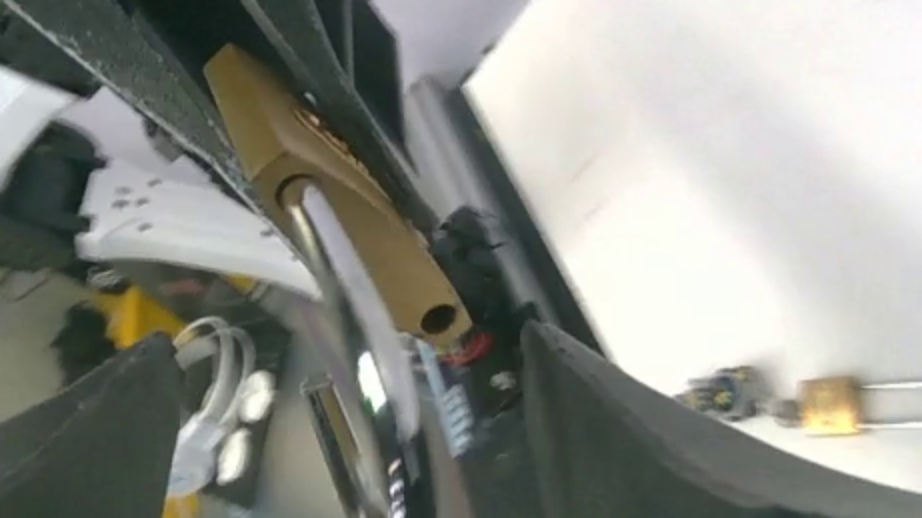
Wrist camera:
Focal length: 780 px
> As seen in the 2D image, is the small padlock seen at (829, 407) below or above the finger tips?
Below.
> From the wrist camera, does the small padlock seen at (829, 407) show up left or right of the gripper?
Right.
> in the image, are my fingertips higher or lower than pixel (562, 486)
Higher.
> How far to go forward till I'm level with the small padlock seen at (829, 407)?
Around 11.1 centimetres.
